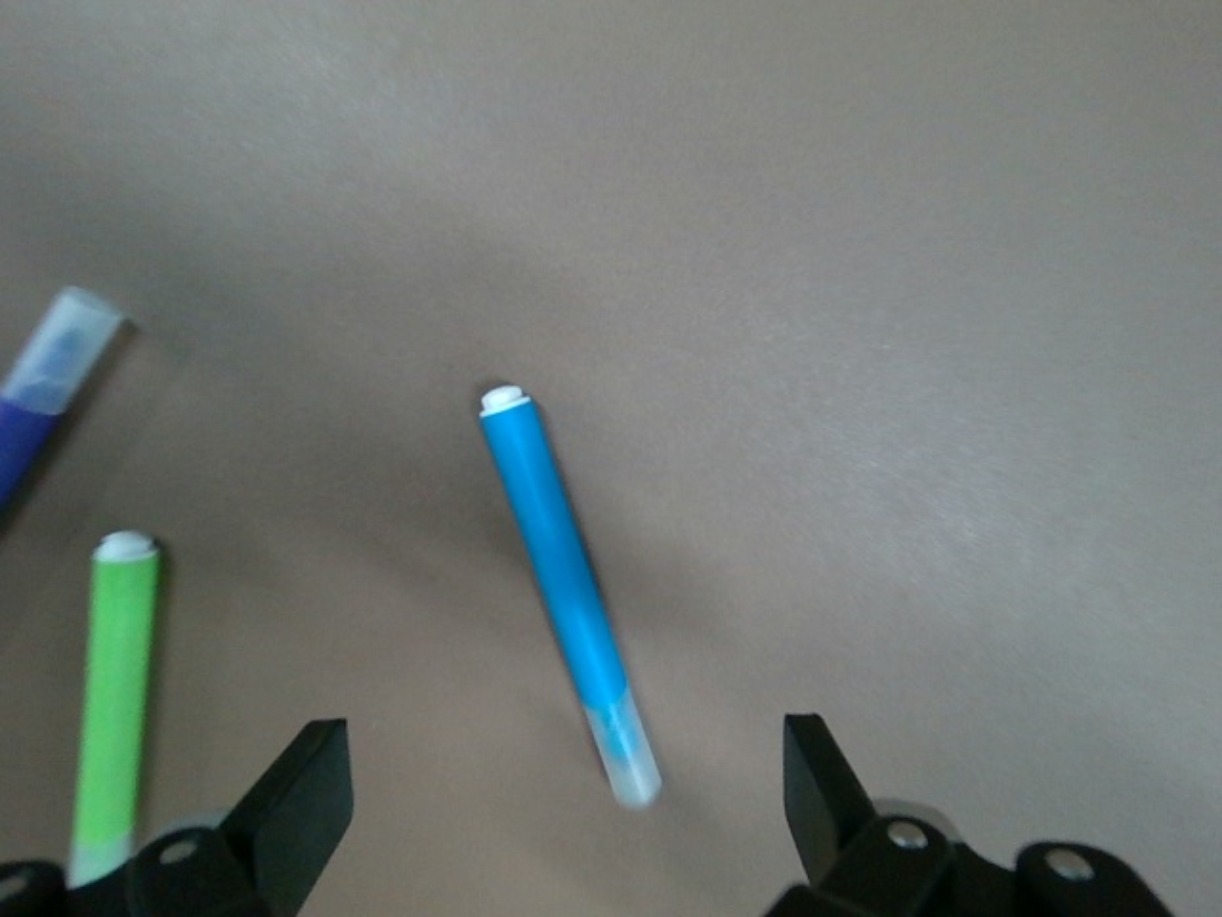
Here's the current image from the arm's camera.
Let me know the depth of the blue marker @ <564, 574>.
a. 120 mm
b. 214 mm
b
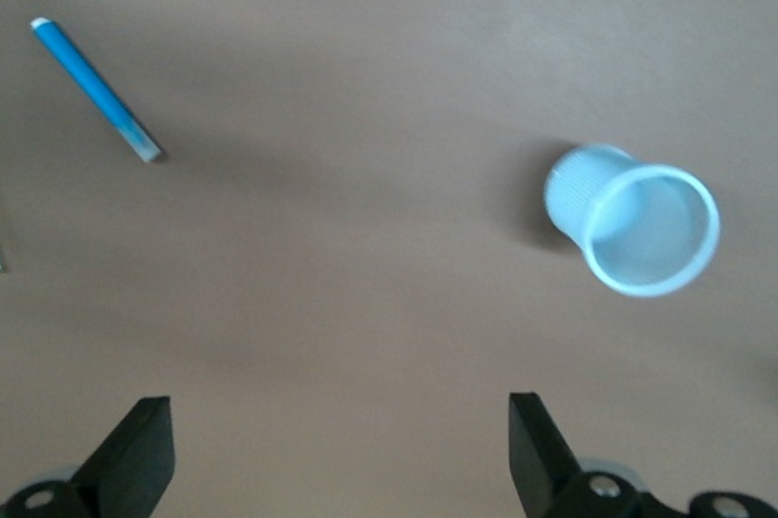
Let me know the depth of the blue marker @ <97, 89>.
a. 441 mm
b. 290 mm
a
